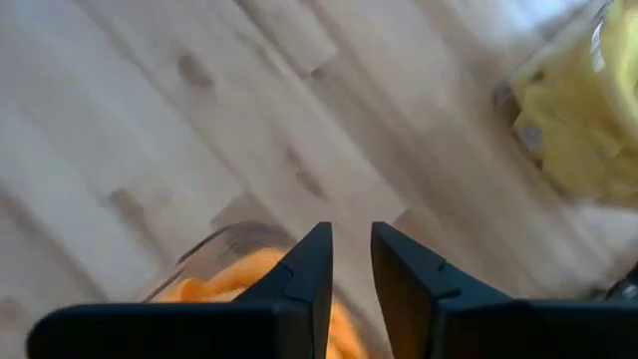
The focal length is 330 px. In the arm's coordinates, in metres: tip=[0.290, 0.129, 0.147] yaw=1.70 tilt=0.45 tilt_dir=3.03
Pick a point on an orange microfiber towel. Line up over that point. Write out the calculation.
Orange microfiber towel: at (195, 290)
Going straight down, the gripper lands at: (316, 217)
Gap right in the picture ≈ -0.084 m
Gap up in the picture ≈ -0.048 m
Picture right, in the arm's axes = (cos(yaw), sin(yaw)) = (cos(1.70), sin(1.70)) = (-0.129, 0.992)
Picture up, in the arm's axes = (-sin(yaw), cos(yaw)) = (-0.992, -0.129)
Move = gap right × picture right + gap up × picture up = -0.084 × (-0.129, 0.992) + (-0.048) × (-0.992, -0.129) = (0.058, -0.077) m
Goal = tip + move = (0.290, 0.129) + (0.058, -0.077) = (0.348, 0.052) m
Distance to move = √(0.058² + (-0.077)²) = 0.096 m
Lined up before moving (within 0.02 m)? 0.096 ≥ 0.02, so no
